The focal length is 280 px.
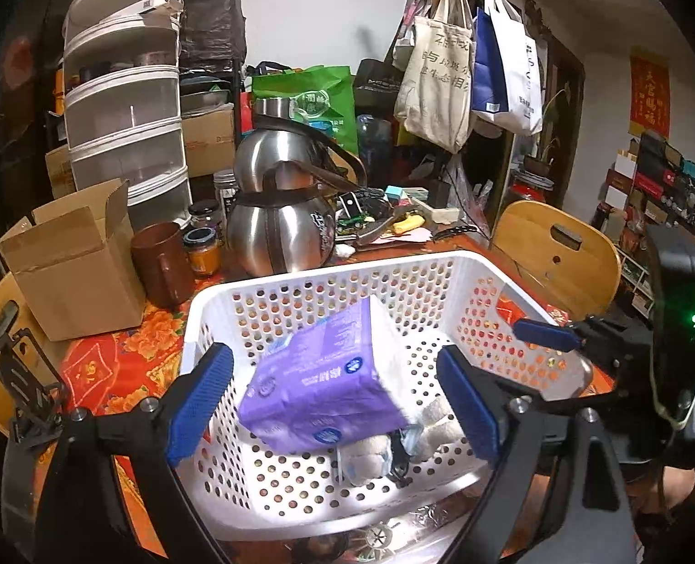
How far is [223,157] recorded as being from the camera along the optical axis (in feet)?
2.487

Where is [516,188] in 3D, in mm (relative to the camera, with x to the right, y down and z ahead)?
(1299, -695, 1773)

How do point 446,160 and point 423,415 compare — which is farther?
point 446,160

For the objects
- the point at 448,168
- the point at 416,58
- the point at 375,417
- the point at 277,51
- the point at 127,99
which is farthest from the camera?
the point at 277,51

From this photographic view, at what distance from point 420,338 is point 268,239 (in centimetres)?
23.5

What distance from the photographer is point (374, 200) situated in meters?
0.595

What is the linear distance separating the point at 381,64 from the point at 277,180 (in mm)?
1113

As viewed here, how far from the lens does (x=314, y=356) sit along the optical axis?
0.203 meters

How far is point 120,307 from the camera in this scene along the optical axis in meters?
0.300

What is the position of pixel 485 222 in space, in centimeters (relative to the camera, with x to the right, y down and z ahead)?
(45.8, -19.1, 83.4)

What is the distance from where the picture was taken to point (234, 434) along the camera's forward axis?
0.702 feet

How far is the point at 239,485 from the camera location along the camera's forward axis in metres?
0.165

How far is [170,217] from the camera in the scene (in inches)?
16.81

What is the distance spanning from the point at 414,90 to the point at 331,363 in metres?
0.770

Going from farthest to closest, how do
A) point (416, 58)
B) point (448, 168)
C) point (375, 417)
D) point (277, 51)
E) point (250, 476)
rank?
point (277, 51) > point (448, 168) > point (416, 58) > point (250, 476) > point (375, 417)

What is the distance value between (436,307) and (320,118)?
0.836 m

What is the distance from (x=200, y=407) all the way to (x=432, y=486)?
0.223 m

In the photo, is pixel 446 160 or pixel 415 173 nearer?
pixel 446 160

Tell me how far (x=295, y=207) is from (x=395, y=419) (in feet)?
0.928

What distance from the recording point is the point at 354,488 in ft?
0.646

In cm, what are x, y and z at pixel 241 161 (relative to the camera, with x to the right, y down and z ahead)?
(-13.7, -15.7, 32.3)

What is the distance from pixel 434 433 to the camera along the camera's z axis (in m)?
0.198

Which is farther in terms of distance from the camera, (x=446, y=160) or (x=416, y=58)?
(x=446, y=160)
